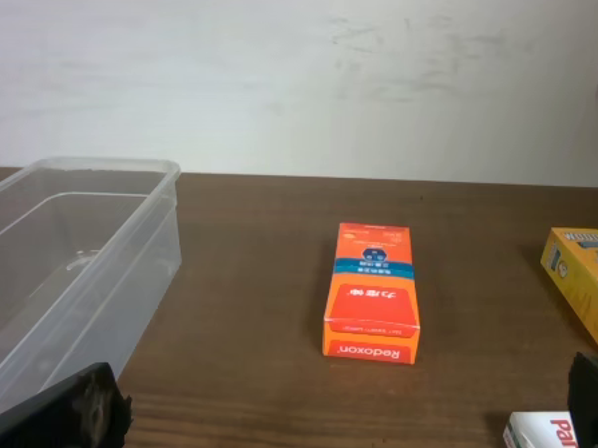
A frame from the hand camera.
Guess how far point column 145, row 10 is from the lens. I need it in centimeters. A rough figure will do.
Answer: 54
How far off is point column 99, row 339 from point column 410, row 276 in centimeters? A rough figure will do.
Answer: 23
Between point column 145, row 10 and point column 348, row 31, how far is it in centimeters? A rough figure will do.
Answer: 25
